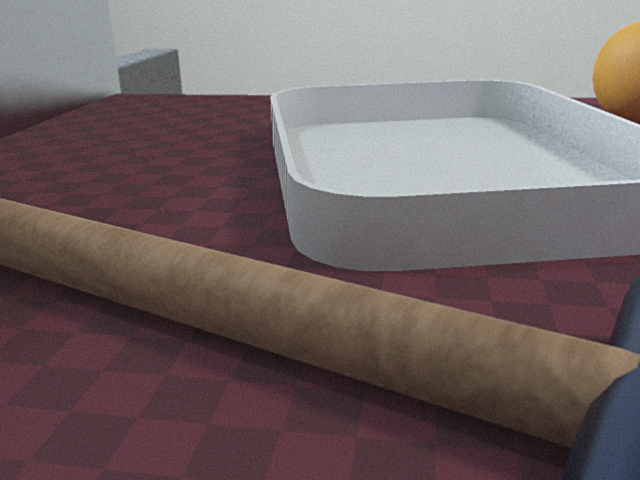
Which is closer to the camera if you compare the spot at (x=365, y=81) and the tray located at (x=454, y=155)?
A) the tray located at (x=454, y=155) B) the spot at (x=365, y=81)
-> A) the tray located at (x=454, y=155)
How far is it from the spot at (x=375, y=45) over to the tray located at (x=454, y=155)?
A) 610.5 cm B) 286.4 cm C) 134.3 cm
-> B) 286.4 cm
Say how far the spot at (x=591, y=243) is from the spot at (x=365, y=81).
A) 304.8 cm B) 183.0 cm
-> A) 304.8 cm
